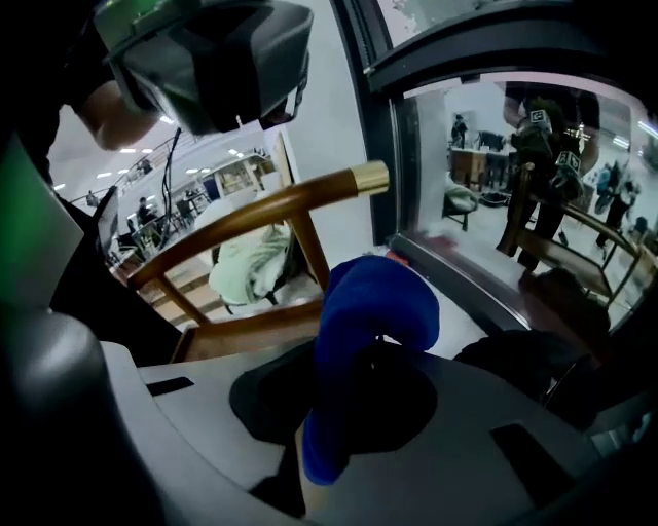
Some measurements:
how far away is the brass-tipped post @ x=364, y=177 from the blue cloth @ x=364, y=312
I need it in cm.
10.4 centimetres.
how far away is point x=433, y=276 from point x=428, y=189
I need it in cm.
45.4 centimetres.
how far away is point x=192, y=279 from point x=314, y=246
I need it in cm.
195.8 centimetres.
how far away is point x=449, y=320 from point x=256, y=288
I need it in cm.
67.0 centimetres.
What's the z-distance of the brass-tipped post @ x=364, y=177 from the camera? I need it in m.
0.117 metres.
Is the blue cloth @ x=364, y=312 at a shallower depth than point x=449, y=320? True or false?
True.
